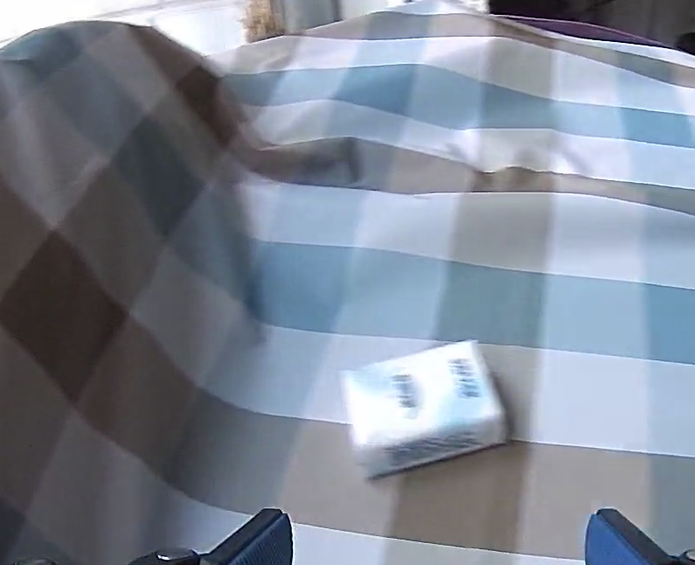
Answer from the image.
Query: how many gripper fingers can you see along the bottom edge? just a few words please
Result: two gripper fingers
Query: Quick one: the spot at pixel (140, 147) or the spot at pixel (430, 421), which is farther out from the camera?
Result: The farther one is the spot at pixel (140, 147).
Query: Of the two, the spot at pixel (687, 120) and the spot at pixel (369, 441), which is closest to the camera?
Result: I'd say the spot at pixel (369, 441).
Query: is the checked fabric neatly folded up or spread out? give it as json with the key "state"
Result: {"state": "spread out"}
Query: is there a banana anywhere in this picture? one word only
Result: no
Query: The checked cloth at pixel (525, 255) is how far from the camera?
Result: Looks like 398 mm.
Query: Is it more than 400 mm from the camera to the small tissue pack at pixel (427, 406)?
Result: no
